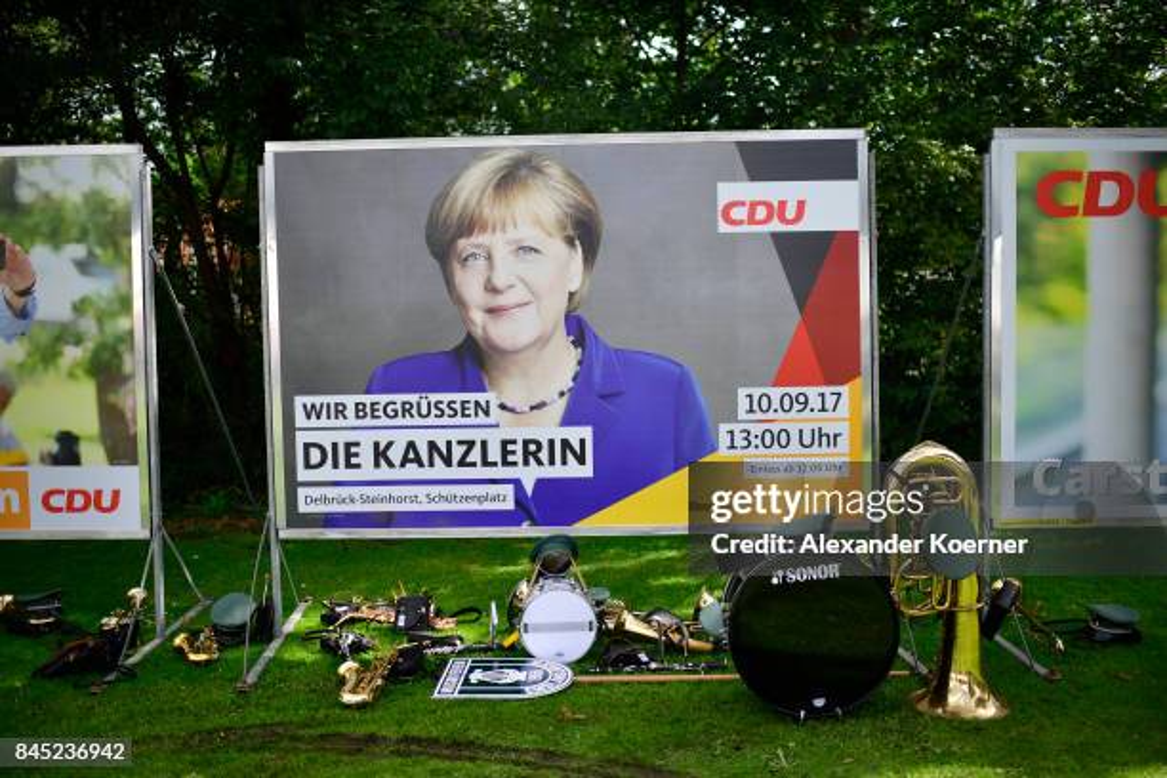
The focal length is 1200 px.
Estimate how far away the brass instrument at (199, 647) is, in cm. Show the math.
Endpoints: (172, 645), (219, 645)
Physical size ≈ 29.4 cm
Size in pixels = 219 - 172 = 47 px
Depth = focal length · physical size / size in pixels = 1200 · 29.4 / 47 = 750.6 cm
